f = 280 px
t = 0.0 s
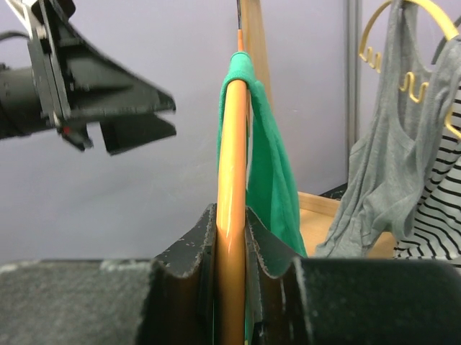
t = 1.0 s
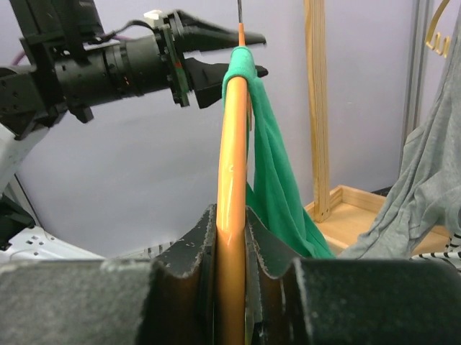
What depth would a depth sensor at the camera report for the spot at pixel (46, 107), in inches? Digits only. 11.2
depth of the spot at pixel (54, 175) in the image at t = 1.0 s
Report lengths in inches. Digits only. 24.8
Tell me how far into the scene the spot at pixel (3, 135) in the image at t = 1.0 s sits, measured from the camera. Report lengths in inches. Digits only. 11.9
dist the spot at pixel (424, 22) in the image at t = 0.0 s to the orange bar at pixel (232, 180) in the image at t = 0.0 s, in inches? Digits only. 27.8
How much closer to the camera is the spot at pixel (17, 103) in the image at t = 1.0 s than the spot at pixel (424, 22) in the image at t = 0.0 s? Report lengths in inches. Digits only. 12.3
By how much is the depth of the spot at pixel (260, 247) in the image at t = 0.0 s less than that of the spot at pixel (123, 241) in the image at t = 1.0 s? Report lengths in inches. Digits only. 25.2
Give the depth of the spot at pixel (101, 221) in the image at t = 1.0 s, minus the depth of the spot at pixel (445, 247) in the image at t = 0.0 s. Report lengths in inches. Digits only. 11.5
